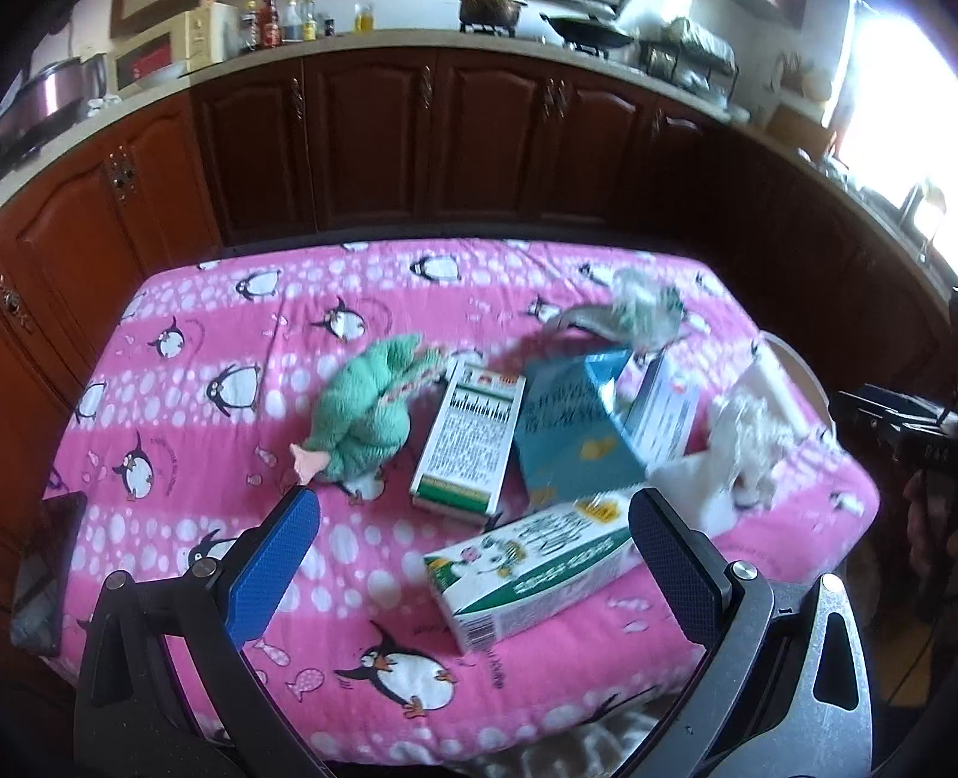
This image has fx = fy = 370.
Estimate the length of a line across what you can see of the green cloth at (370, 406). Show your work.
Real span ≈ 6.1 cm
Opposite edges: (325, 388), (409, 423)
Span in pixels = √((409 − 325)² + (423 − 388)²) = 91 px
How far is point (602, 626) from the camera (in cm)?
19.1
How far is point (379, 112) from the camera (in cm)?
88.8
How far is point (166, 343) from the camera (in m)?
0.27
